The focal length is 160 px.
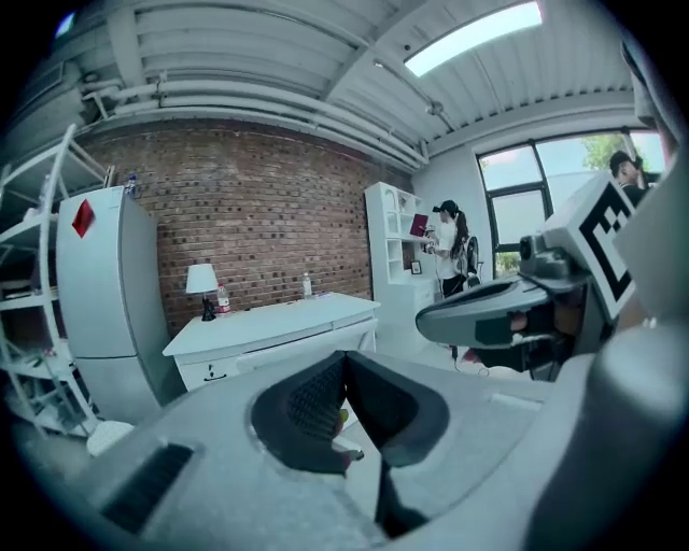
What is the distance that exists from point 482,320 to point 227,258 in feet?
4.968

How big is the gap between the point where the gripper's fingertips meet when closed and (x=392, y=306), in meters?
1.780

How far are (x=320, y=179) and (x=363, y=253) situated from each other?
3.259 feet

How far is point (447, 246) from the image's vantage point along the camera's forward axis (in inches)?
59.67

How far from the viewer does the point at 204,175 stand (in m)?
1.001

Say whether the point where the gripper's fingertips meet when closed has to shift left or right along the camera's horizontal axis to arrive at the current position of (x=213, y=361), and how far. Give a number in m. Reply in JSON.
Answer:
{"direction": "left", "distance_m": 0.615}

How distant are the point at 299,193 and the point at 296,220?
0.287 meters

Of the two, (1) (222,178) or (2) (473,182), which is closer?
(1) (222,178)

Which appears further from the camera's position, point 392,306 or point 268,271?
point 392,306

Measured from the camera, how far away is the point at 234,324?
0.825 m

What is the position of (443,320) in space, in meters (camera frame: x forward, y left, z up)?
(0.114, -0.078, -0.039)

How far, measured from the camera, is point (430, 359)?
1414 mm

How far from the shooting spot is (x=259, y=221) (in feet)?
4.289

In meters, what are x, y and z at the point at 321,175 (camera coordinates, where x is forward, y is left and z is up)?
(1.632, 0.254, 1.049)

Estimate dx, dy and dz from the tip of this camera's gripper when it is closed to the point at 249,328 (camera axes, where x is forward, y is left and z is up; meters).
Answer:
(0.660, 0.516, -0.255)

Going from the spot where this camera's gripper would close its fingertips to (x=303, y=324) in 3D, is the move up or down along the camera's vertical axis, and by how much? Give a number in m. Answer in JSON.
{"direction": "down", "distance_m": 0.233}

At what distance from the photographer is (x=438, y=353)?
1481 mm

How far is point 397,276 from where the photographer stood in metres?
1.996

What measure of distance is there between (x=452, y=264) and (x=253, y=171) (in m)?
2.185

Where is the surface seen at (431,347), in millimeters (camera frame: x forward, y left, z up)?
(1625, -984, -866)

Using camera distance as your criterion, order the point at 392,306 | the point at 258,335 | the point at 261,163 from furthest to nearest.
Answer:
the point at 392,306
the point at 261,163
the point at 258,335

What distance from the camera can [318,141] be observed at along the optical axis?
159.6cm

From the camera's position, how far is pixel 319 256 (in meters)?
1.646

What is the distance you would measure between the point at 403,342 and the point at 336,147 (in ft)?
8.069

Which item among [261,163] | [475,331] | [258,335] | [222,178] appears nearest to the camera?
[475,331]

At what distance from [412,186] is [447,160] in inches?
29.67

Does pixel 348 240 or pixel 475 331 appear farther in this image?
pixel 348 240
